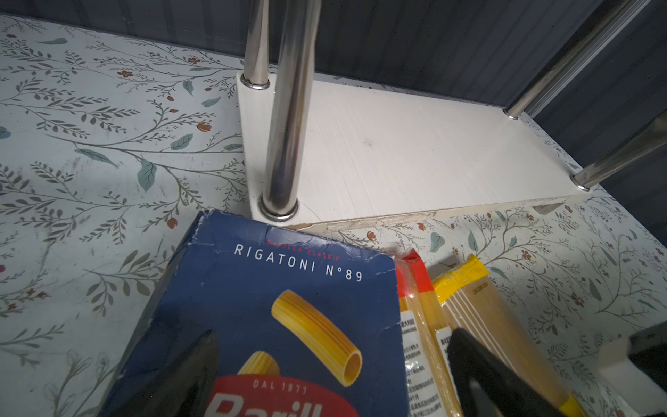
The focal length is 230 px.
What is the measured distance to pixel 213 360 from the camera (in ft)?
0.29

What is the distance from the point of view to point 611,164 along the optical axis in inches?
12.90

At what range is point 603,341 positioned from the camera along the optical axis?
0.924 ft

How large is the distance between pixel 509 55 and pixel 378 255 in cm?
69.3

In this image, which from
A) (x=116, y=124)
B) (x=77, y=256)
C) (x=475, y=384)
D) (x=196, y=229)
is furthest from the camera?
(x=116, y=124)

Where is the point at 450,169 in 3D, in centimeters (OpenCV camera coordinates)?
(13.8, -4.3, 27.7)

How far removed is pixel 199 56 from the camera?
368 millimetres

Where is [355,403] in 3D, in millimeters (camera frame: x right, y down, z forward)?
(12, 95, 122)

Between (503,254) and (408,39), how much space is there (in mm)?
435

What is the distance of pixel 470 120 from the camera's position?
1.222 ft

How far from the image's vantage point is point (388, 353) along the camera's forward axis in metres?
0.14

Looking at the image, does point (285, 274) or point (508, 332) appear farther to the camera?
point (508, 332)

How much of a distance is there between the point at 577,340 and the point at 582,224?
0.25 meters

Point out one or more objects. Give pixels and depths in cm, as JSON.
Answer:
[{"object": "chrome leg", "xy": [285, 108], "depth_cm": 10.9}]

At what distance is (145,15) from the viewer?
1.210 ft

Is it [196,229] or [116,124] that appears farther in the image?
[116,124]

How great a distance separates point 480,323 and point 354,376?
154 mm

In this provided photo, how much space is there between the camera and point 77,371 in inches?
5.76
